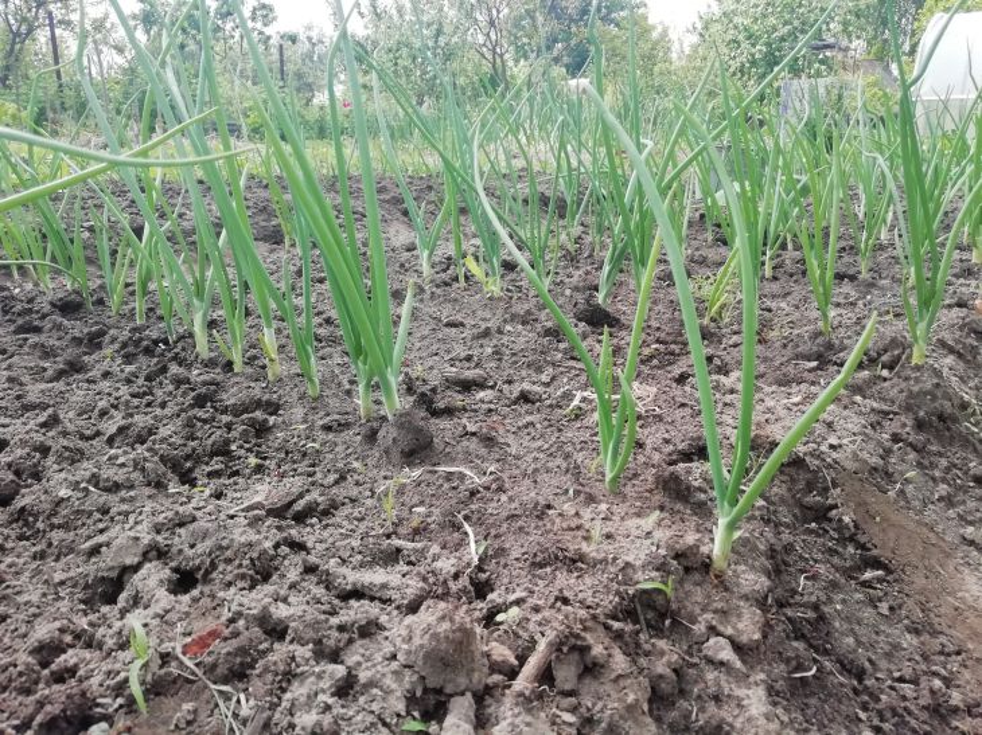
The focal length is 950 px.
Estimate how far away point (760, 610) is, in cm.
61.7
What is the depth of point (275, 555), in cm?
62.4
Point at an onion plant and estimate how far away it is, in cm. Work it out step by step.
Location: (740, 472)
Endpoints: (680, 109), (724, 569)
Apparent size = sqrt((724 - 680)**2 + (569 - 109)**2) = 462 px
True size ~ 27.0 cm
Depth = focal length * true size / apparent size = 950 * 27.0 / 462 = 55.5 cm
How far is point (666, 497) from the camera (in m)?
0.702
